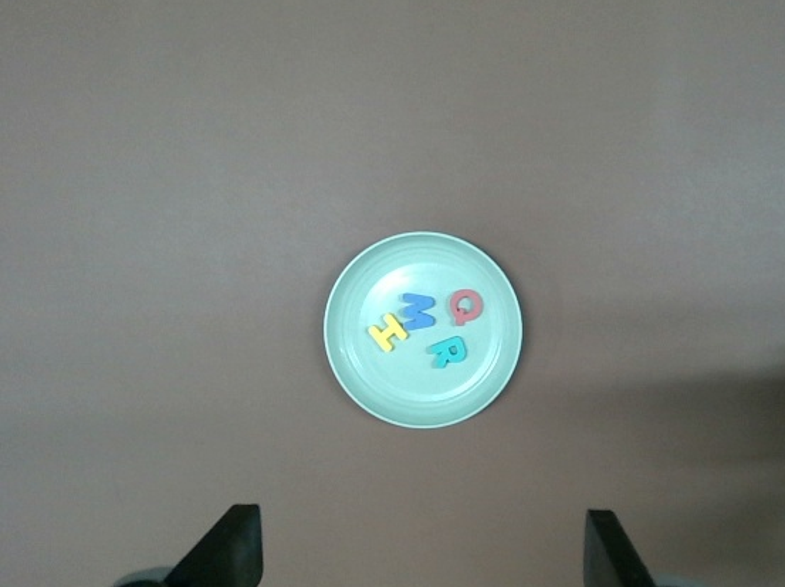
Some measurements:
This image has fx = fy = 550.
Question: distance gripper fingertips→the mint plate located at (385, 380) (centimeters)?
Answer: 41.9 centimetres

